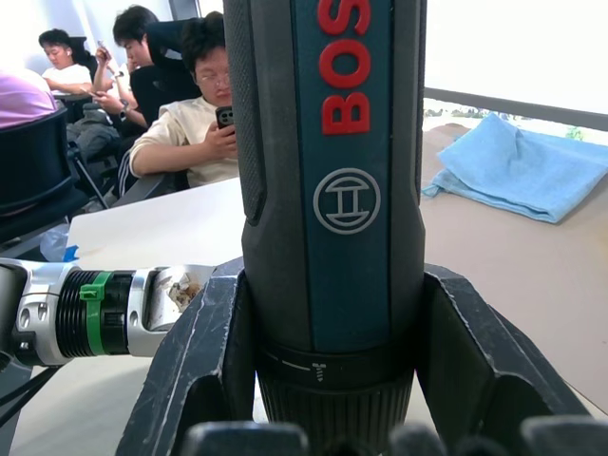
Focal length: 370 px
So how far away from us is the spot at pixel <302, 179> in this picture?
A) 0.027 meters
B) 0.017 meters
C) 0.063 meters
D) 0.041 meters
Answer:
C
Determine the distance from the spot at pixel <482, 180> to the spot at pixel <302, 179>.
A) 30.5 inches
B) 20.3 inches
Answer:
B
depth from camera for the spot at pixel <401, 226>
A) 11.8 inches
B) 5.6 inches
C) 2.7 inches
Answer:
C
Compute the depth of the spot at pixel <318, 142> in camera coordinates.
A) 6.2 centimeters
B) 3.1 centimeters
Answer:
A
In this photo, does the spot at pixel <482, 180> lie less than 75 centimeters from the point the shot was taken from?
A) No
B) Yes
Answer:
B
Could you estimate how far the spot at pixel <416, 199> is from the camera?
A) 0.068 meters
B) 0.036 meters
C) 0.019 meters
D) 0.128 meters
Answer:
A
